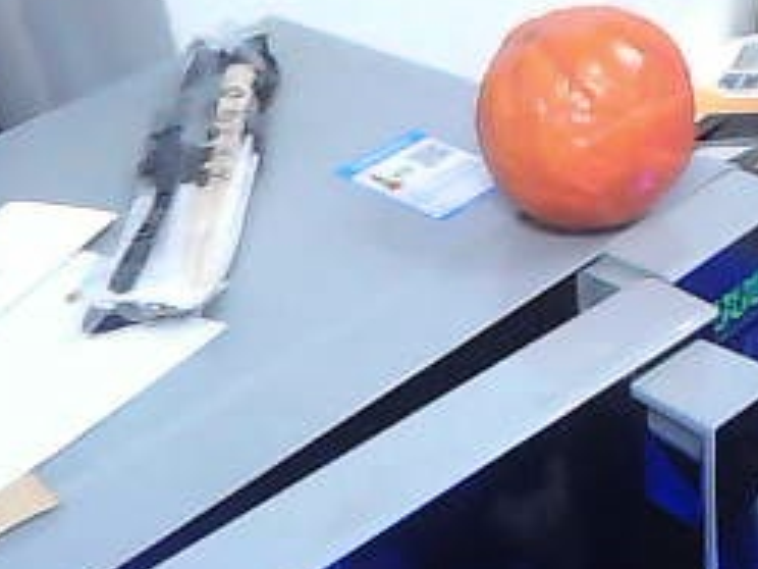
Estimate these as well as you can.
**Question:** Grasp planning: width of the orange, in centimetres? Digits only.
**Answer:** 7.5

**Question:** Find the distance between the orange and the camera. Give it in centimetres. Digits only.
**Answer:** 45.0

